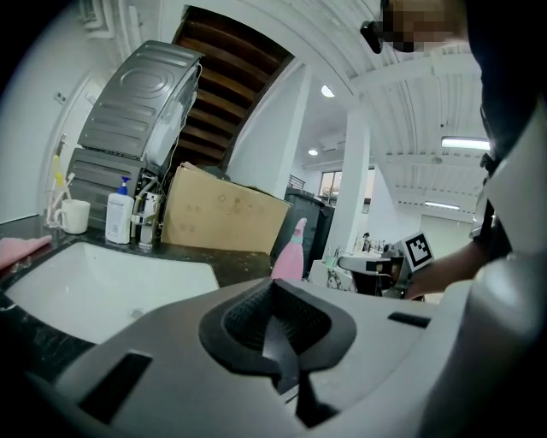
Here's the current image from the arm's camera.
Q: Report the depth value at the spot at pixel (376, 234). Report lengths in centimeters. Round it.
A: Roughly 435 centimeters.
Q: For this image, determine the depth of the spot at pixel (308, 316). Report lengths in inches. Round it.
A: It's 3 inches away.
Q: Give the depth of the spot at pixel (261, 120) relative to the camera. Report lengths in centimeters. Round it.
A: Depth: 141 centimeters.
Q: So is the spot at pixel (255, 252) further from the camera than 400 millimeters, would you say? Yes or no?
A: Yes
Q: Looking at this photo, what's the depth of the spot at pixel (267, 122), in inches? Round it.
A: Close to 49 inches.
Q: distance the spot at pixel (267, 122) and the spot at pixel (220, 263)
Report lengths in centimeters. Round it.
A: roughly 148 centimeters
